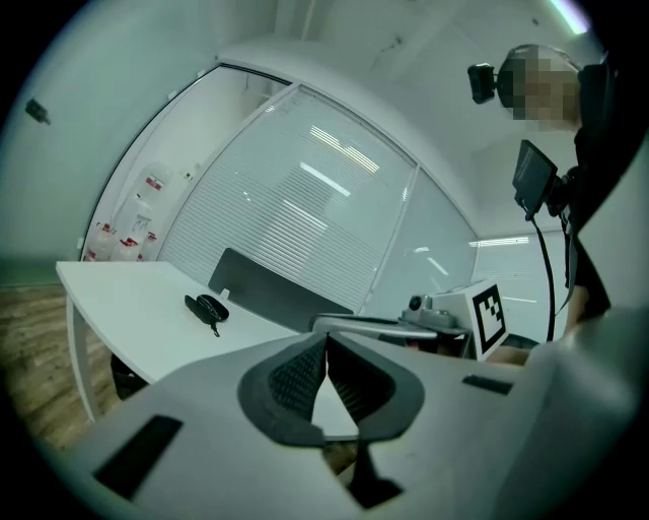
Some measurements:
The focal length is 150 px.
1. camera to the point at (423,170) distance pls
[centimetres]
About 114.0cm.
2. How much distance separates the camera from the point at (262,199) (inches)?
About 30.4in.
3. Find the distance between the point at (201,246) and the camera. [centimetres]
About 67.4cm.
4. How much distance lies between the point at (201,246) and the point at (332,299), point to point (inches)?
About 30.4in.
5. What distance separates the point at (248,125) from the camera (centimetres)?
About 74.6cm.
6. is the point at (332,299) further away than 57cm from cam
Yes.
